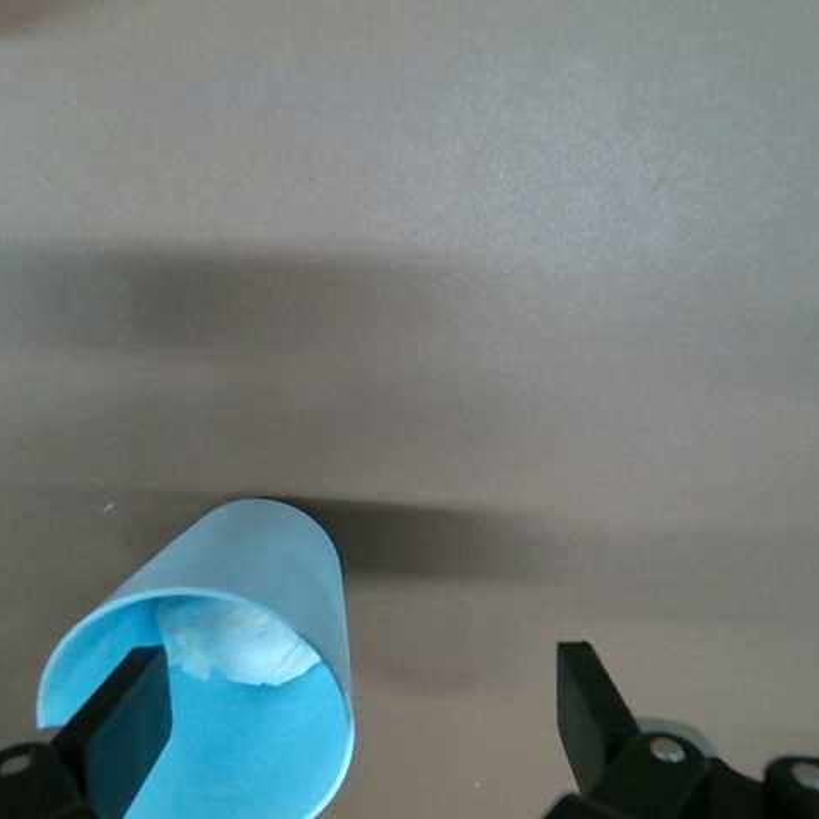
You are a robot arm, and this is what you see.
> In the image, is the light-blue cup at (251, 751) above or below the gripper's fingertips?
Below
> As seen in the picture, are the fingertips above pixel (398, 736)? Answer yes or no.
Yes
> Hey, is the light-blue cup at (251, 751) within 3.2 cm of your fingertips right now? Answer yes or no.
No
